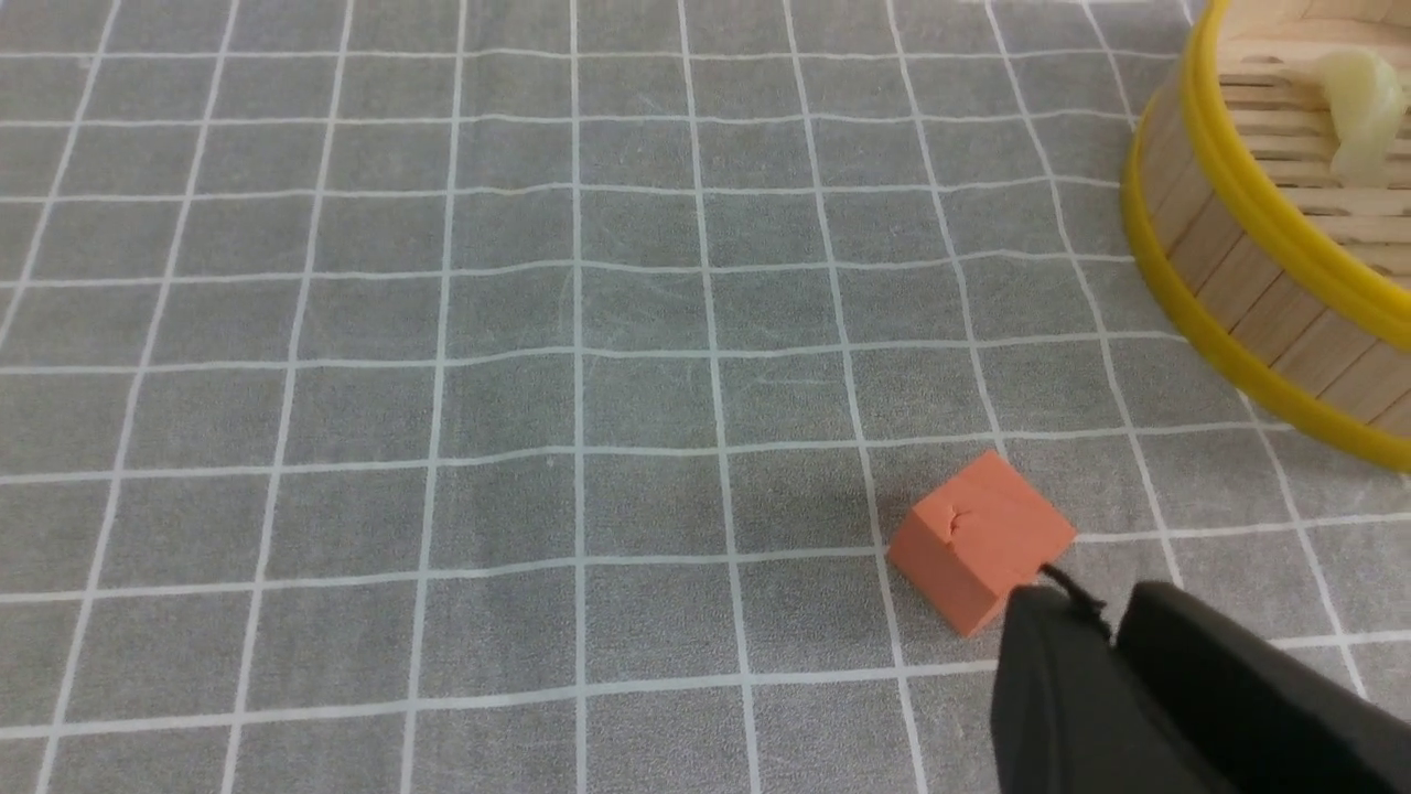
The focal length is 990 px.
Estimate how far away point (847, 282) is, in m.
0.374
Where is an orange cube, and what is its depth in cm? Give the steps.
Location: (982, 539)
Edges: (921, 593), (1032, 488)
Size in the image = sqrt((1032 - 921)^2 + (593 - 488)^2) = 153 px
Actual size ≈ 4.6 cm
Distance = focal length * actual size / size in the image = 990 * 4.6 / 153 = 29.8 cm
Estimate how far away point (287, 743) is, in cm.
27.3
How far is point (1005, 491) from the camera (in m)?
0.292
